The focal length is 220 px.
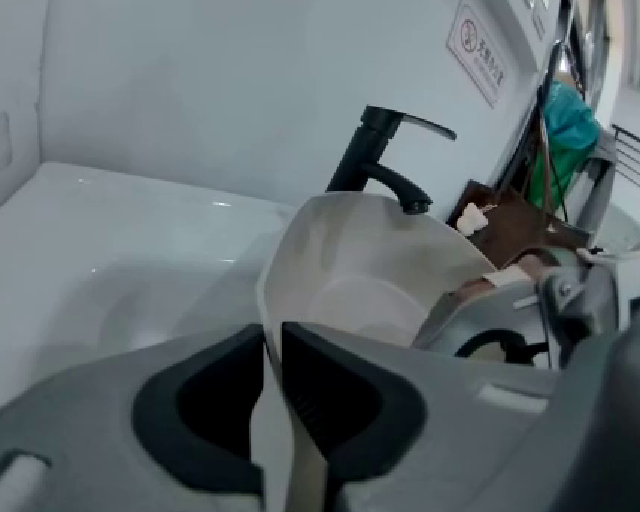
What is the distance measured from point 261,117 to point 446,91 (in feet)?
1.196

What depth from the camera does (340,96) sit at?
27.0 centimetres

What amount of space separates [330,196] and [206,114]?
17.6 cm

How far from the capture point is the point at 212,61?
0.171 m

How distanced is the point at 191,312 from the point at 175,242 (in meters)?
0.068

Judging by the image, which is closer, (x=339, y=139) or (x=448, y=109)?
(x=339, y=139)

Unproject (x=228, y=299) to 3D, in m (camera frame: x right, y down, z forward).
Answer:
(-0.073, 0.038, 0.177)

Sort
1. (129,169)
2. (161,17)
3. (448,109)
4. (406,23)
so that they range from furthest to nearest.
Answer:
1. (448,109)
2. (406,23)
3. (129,169)
4. (161,17)

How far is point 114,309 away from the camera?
109 mm

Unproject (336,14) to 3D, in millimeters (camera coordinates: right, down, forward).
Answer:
(39, -297, 190)

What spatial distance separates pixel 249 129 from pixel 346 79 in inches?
6.09

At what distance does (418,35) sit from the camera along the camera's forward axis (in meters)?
0.252

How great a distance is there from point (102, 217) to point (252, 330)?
17.4cm

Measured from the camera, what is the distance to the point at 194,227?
0.196 m

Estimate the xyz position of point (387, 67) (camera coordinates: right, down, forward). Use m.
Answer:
(0.115, -0.273, 0.270)

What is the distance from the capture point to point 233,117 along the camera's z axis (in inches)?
8.84

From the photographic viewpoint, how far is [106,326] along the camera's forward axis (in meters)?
0.100

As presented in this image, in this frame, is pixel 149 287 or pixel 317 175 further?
pixel 317 175

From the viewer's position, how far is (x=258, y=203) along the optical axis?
285 millimetres

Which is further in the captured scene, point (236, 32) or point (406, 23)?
point (406, 23)

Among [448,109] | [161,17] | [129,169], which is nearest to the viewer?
[161,17]

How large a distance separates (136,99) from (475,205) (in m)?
0.736

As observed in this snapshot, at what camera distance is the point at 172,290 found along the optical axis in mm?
148
